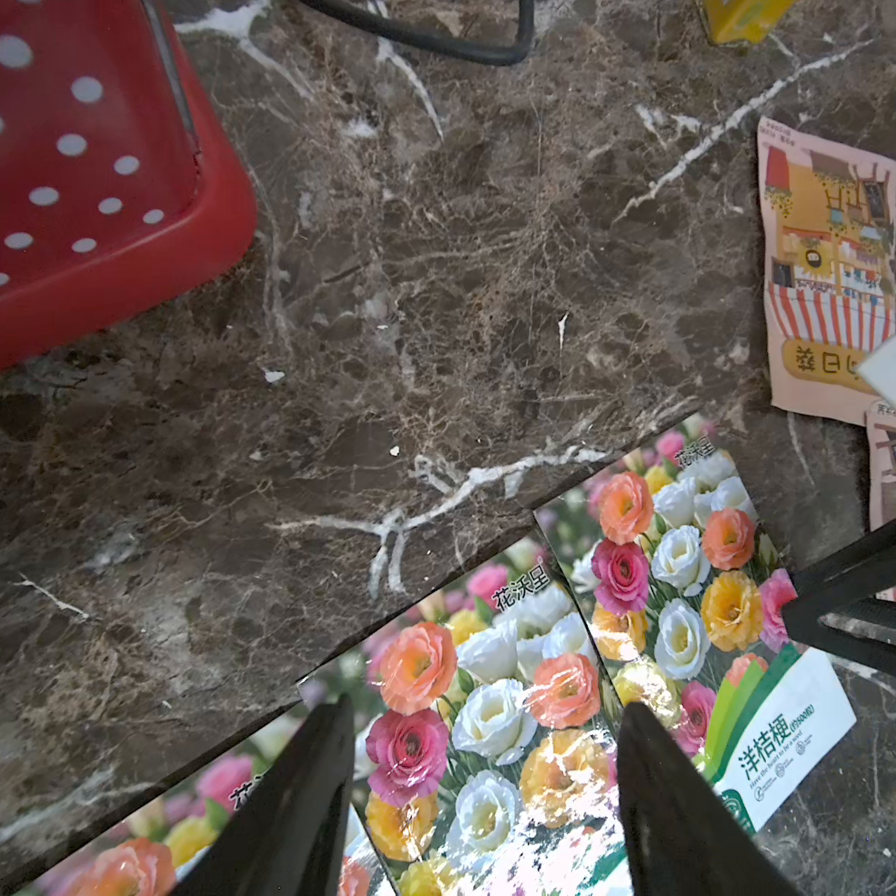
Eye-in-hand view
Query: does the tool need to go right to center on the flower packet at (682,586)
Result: Yes.
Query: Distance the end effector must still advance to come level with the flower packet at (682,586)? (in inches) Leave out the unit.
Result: 5.1
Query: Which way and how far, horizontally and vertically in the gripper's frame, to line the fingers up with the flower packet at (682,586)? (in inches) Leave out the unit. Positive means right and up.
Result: (3.9, -3.2)
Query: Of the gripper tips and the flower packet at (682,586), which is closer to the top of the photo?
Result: The flower packet at (682,586).
